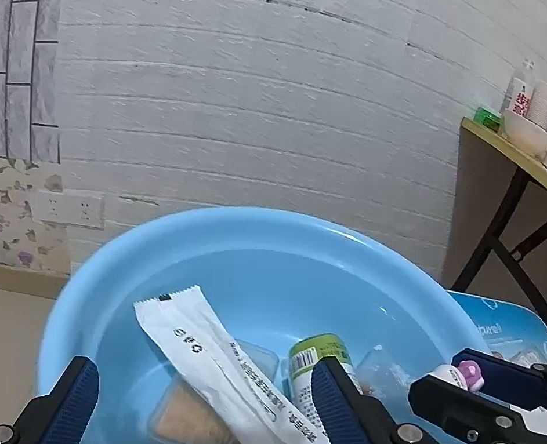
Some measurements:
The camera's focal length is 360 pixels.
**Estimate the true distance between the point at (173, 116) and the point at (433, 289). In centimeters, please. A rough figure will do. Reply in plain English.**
From the point at (173, 116) to the point at (433, 289) it is 62 centimetres.

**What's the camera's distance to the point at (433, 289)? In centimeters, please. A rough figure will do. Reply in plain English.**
As far as I can tell, the point at (433, 289) is 24 centimetres from the camera.

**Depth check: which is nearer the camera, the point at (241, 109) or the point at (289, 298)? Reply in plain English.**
Of the point at (289, 298) and the point at (241, 109), the one nearer the lens is the point at (289, 298).

